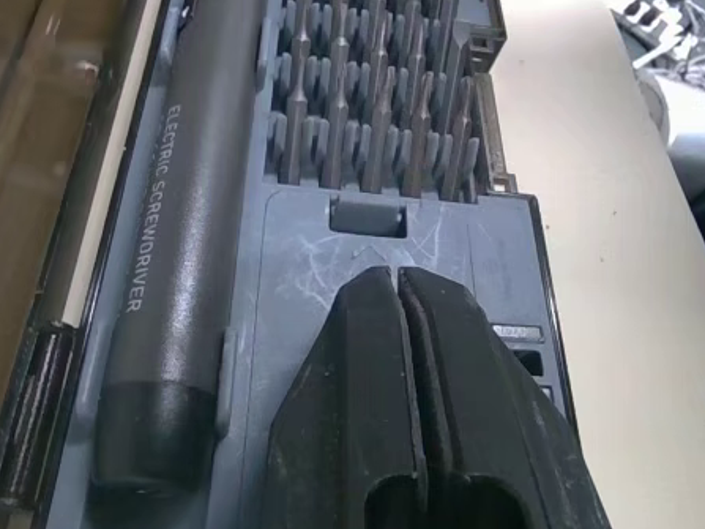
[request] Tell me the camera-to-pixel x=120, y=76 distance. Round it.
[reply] 14 centimetres
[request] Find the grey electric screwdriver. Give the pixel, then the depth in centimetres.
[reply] x=188, y=190, 10 centimetres
